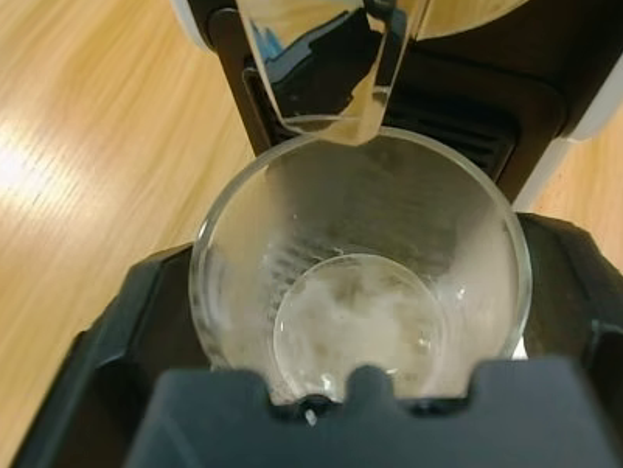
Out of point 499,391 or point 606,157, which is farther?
point 606,157

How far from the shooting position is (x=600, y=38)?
3.25 inches

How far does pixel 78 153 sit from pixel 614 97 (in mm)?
248

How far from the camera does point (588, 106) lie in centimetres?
9.5

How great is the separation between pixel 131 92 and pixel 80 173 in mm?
56

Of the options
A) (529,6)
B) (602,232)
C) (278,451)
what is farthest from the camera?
(602,232)

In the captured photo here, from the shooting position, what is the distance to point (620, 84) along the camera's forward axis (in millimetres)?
88

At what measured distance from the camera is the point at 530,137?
0.107 metres

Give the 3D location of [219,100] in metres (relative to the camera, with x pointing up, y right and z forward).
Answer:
(0.073, -0.050, 0.267)

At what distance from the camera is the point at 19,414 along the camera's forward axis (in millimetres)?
198

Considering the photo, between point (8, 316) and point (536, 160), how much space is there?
0.227 meters

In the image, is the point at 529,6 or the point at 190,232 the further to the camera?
the point at 190,232

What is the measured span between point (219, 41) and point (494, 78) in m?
0.066

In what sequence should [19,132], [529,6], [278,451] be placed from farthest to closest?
1. [19,132]
2. [529,6]
3. [278,451]

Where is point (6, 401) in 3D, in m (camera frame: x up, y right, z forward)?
(-0.071, -0.128, 0.201)

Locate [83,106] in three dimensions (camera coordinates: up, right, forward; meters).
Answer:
(0.069, -0.124, 0.272)

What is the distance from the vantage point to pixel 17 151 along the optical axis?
0.858 feet

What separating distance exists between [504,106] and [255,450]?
89 millimetres

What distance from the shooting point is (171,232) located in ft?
0.760

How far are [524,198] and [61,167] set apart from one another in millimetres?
229

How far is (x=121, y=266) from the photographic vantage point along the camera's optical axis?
8.86 inches

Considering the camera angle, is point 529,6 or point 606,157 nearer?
point 529,6

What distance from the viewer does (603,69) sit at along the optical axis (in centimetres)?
8.7
